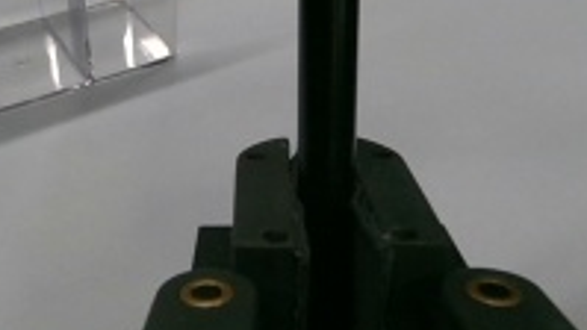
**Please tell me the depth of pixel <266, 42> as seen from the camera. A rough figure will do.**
Approx. 12 inches

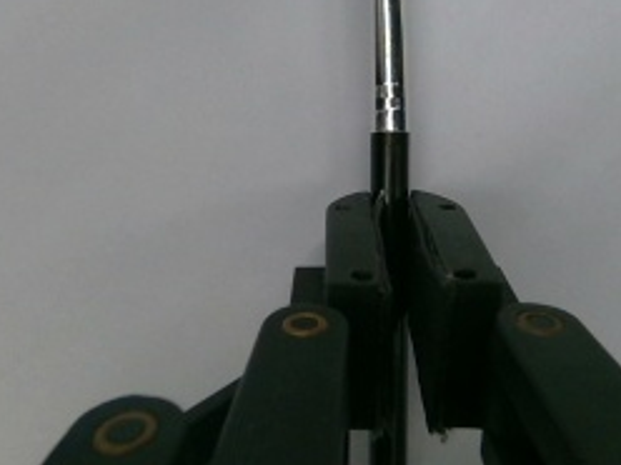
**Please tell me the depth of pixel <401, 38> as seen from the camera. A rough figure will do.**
Approx. 4 inches

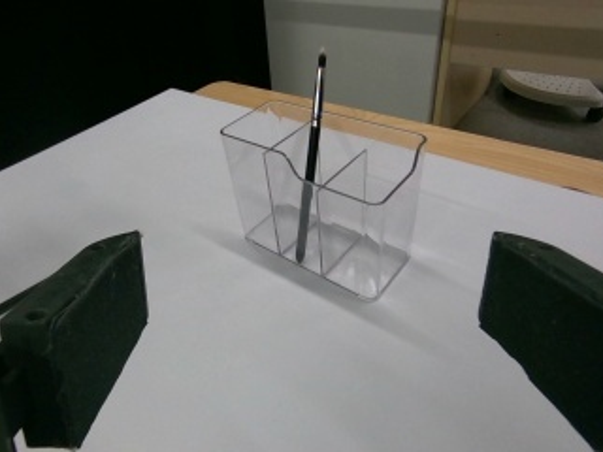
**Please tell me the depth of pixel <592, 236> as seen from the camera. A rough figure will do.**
Approx. 13 inches

